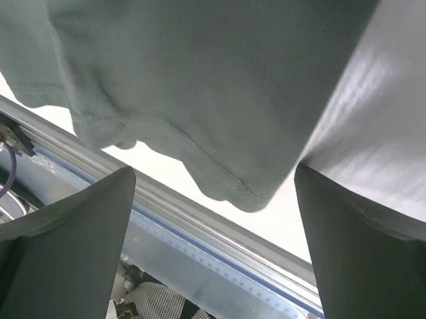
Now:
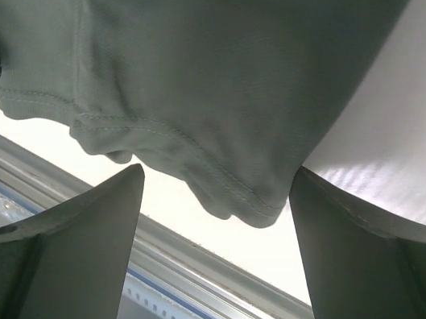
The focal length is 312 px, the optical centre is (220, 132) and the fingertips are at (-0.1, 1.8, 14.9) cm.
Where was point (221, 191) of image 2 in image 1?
[213, 180]
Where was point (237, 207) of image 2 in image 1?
[229, 194]
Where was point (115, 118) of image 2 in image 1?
[108, 118]
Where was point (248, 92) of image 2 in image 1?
[225, 92]
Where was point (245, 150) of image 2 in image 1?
[232, 143]
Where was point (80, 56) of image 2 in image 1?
[62, 71]
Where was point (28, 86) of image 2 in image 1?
[35, 80]
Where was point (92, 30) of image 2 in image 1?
[64, 49]
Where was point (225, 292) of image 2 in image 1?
[239, 246]
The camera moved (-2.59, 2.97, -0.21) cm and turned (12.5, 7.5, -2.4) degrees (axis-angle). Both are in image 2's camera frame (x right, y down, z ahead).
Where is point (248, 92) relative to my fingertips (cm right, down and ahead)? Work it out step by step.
Match in image 1: (225, 92)
Lens distortion: small
Without the rotation = (225, 92) rotated by (-12.5, -7.5, 2.4) degrees = (184, 160)
Parallax in y = 160 − 92 = 68 px
Pixels from centre = 160 − 132 = 28 px
Depth = (focal length × move down − pixels from centre × move ahead) / parallax = (312 × 2.97 − 28 × (-0.21)) / 68 = (926.64 − (-5.88)) / 68 = 932.52 / 68 = 13.7 cm
Right of the camera = (x − centre x) × depth / focal length = (248 − 220) × 13.7 / 312 = 1.2 cm
Down from the camera = (y − centre y) × depth / focal length = (92 − 132) × 13.7 / 312 = -1.8 cm
From the fingertips = (right, down, depth) − fingertips = (1.2, -1.8, 13.7) − (-0.1, 1.8, 14.9) = (1.3, -3.6, -1.2) cm
If I closed now, would that point be between the fingertips? no
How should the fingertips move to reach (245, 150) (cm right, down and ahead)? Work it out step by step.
Match in image 1: (232, 143)
Lens distortion: small
Without the rotation = (232, 143) rotated by (-12.5, -7.5, 2.4) degrees = (189, 213)
Parallax in y = 213 − 150 = 63 px
Pixels from centre = 213 − 132 = 81 px
Depth = (focal length × move down − pixels from centre × move ahead) / parallax = (312 × 2.97 − 81 × (-0.21)) / 63 = (926.64 − (-17.01)) / 63 = 943.65 / 63 = 15.0 cm
Right of the camera = (x − centre x) × depth / focal length = (245 − 220) × 15.0 / 312 = 1.2 cm
Down from the camera = (y − centre y) × depth / focal length = (150 − 132) × 15.0 / 312 = 0.9 cm
From the fingertips = (right, down, depth) − fingertips = (1.2, 0.9, 15.0) − (-0.1, 1.8, 14.9) = (1.3, -0.9, 0.1) cm
If I closed now, would that point be between the fingertips? maybe
